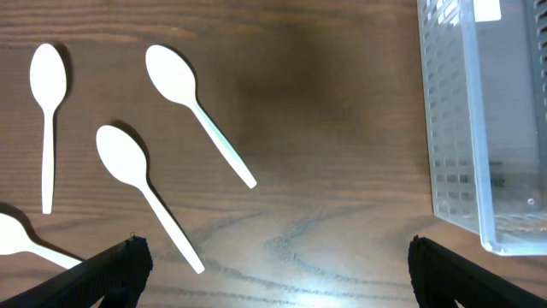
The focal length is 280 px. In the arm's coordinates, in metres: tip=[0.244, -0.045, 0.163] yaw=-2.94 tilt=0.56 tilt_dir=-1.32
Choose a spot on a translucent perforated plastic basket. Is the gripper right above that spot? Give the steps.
Translucent perforated plastic basket: pixel (483, 35)
Going straight down, the gripper lands at: (279, 207)
Offset right in the image ≈ 0.200 m
Offset up in the image ≈ 0.170 m
Image right, in the arm's axes = (cos(yaw), sin(yaw)) = (cos(-2.94), sin(-2.94)) = (-0.980, -0.200)
Image up, in the arm's axes = (-sin(yaw), cos(yaw)) = (0.200, -0.980)
Move = offset right × image right + offset up × image up = 0.200 × (-0.980, -0.200) + 0.170 × (0.200, -0.980) = (-0.162, -0.207) m
Target = tip + move = (0.244, -0.045) + (-0.162, -0.207) = (0.082, -0.252) m
Distance to move = √((-0.162)² + (-0.207)²) = 0.263 m
Lined up (within 0.02 m)? 0.263 ≥ 0.02, so no
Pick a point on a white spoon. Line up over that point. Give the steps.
White spoon: pixel (48, 75)
Going straight down, the gripper lands at: (279, 207)
Offset right in the image ≈ -0.240 m
Offset up in the image ≈ 0.130 m
Image right, in the arm's axes = (cos(yaw), sin(yaw)) = (cos(-2.94), sin(-2.94)) = (-0.980, -0.200)
Image up, in the arm's axes = (-sin(yaw), cos(yaw)) = (0.200, -0.980)
Move = offset right × image right + offset up × image up = -0.240 × (-0.980, -0.200) + 0.130 × (0.200, -0.980) = (0.261, -0.079) m
Target = tip + move = (0.244, -0.045) + (0.261, -0.079) = (0.505, -0.124) m
Distance to move = √(0.261² + (-0.079)²) = 0.273 m
Already lined up (within 0.02 m)? 0.273 ≥ 0.02, so no
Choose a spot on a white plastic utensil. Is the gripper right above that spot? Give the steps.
White plastic utensil: pixel (120, 152)
Going straight down, the gripper lands at: (279, 207)
Offset right in the image ≈ -0.159 m
Offset up in the image ≈ 0.051 m
Image right, in the arm's axes = (cos(yaw), sin(yaw)) = (cos(-2.94), sin(-2.94)) = (-0.980, -0.200)
Image up, in the arm's axes = (-sin(yaw), cos(yaw)) = (0.200, -0.980)
Move = offset right × image right + offset up × image up = -0.159 × (-0.980, -0.200) + 0.051 × (0.200, -0.980) = (0.166, -0.018) m
Target = tip + move = (0.244, -0.045) + (0.166, -0.018) = (0.410, -0.063) m
Distance to move = √(0.166² + (-0.018)²) = 0.167 m
Lined up (within 0.02 m)? 0.167 ≥ 0.02, so no
